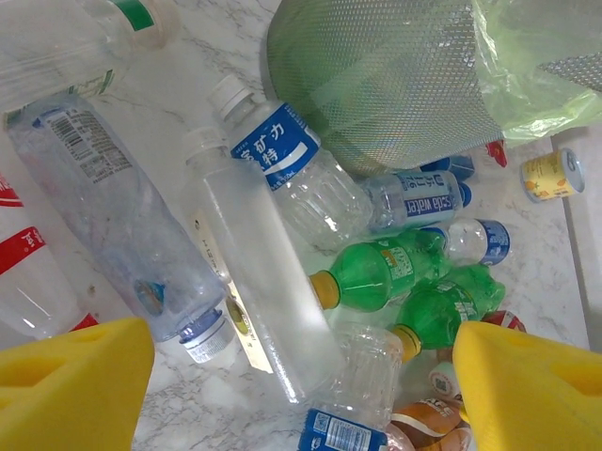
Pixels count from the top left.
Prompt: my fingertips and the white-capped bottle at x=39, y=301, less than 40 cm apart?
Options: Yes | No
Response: Yes

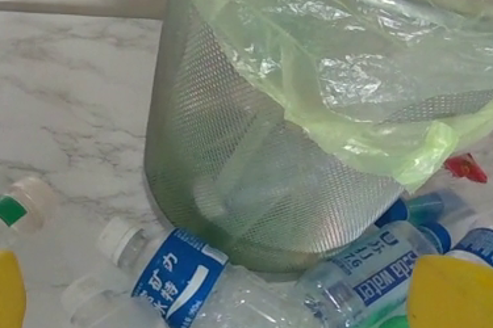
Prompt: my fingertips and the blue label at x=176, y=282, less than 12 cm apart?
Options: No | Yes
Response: No

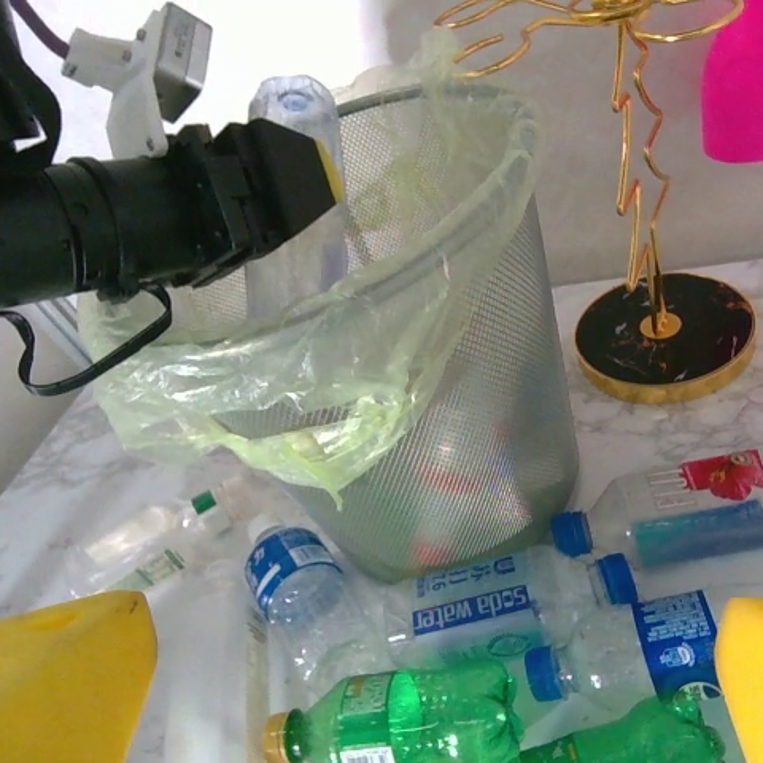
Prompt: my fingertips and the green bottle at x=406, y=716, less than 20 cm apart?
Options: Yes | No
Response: No

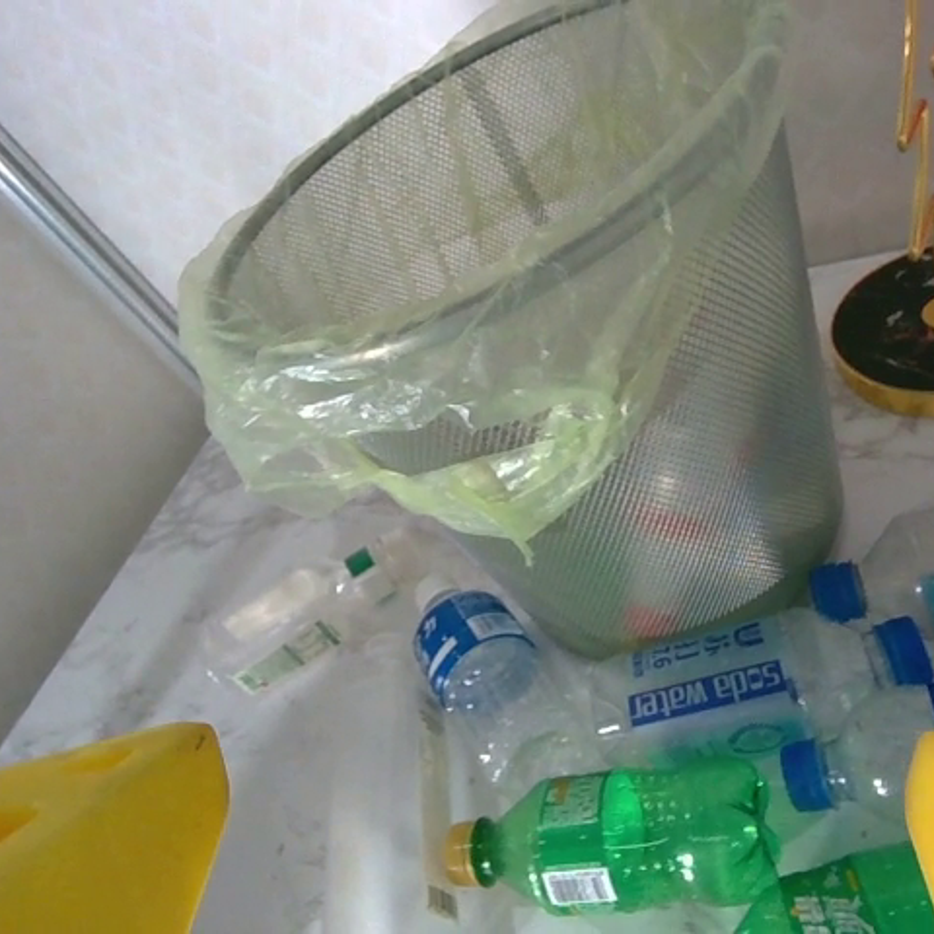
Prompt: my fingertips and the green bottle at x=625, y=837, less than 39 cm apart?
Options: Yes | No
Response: Yes

